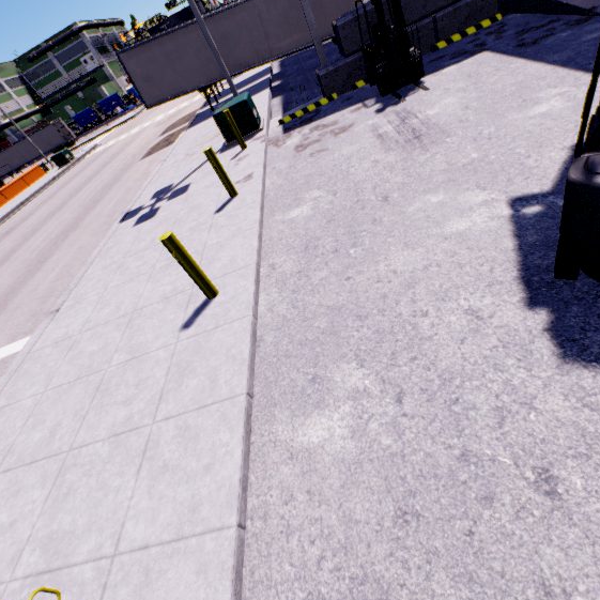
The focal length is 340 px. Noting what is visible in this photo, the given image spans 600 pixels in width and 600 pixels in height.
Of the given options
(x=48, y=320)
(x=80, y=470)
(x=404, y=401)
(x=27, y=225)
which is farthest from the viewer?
(x=27, y=225)

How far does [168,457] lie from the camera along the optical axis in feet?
11.9

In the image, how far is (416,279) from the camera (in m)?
4.18

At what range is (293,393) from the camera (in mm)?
3733

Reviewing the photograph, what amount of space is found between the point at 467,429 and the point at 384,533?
1.04m

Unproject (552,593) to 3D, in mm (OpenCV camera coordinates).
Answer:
(1484, 1721, 1900)

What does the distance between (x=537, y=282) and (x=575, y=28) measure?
844 cm

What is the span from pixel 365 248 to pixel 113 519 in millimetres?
4368

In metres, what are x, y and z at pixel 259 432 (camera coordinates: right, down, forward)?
(-0.42, 1.38, 3.56)

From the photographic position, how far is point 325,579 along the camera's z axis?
7.95 ft

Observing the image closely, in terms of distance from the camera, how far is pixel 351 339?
393 cm

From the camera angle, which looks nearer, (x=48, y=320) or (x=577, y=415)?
(x=577, y=415)

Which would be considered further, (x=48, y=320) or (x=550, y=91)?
(x=48, y=320)

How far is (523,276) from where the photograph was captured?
3550mm

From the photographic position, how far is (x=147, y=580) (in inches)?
111

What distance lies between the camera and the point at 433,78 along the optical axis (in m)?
9.28

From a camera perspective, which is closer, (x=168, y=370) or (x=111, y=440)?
(x=111, y=440)

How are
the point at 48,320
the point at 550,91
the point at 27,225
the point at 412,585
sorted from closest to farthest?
the point at 412,585, the point at 550,91, the point at 48,320, the point at 27,225

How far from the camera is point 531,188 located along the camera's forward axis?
449 centimetres

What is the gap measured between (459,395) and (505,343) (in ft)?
2.25

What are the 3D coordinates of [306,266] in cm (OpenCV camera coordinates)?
(11, -51, 537)

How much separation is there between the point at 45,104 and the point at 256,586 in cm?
9867

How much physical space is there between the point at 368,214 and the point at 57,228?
1580 cm
